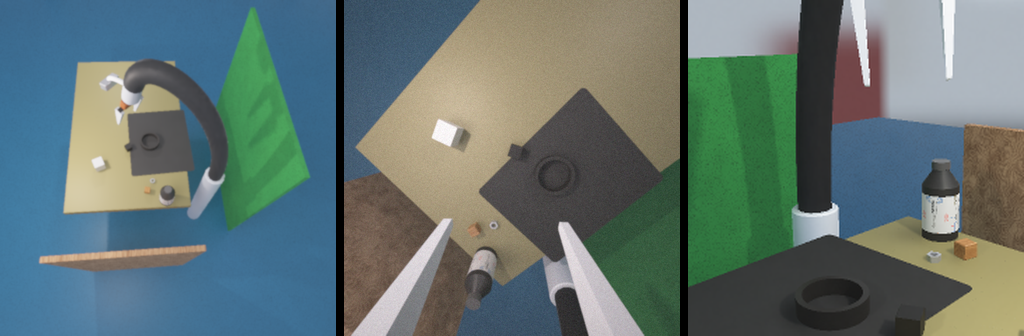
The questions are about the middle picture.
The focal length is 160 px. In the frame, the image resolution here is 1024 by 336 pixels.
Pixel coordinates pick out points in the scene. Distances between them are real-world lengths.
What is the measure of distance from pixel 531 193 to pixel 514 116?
0.19m

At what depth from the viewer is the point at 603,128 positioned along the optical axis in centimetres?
37.1

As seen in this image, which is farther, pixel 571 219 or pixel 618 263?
pixel 618 263

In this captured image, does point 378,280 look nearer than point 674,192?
Yes

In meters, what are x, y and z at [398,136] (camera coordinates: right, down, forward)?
(-0.276, -0.078, 0.397)

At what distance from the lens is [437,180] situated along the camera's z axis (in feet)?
1.36

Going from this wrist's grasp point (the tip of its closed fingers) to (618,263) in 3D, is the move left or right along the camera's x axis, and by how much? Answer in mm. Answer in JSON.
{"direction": "right", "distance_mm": 423}

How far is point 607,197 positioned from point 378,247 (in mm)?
645

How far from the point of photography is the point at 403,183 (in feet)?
1.38

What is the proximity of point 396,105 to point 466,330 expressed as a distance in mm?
1862

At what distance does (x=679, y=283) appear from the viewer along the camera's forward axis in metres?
0.48

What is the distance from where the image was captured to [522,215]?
0.42 m

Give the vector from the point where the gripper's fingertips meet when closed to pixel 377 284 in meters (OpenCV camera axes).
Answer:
(-0.336, 0.253, 0.290)

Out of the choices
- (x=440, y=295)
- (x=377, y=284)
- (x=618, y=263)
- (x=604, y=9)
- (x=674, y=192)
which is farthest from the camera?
(x=674, y=192)

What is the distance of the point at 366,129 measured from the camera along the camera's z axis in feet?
3.55

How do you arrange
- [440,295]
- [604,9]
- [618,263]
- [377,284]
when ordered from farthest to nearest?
[618,263]
[440,295]
[377,284]
[604,9]

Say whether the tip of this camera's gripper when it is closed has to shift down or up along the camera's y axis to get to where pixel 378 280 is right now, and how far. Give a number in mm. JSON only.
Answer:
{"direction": "down", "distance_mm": 248}

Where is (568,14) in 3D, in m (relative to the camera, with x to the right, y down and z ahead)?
(0.114, -0.309, 0.329)

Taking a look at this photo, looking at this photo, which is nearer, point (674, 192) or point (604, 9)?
point (604, 9)

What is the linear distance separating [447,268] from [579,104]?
0.68 metres

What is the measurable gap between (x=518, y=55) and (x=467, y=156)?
251mm

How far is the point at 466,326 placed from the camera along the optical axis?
139.6 cm

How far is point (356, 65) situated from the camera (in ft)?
3.29

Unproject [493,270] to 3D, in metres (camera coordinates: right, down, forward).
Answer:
(-0.045, 0.251, 0.397)

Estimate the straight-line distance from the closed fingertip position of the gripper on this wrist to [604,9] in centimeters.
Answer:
45.2

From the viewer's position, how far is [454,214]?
433 mm

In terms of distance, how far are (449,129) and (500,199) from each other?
20.7 cm
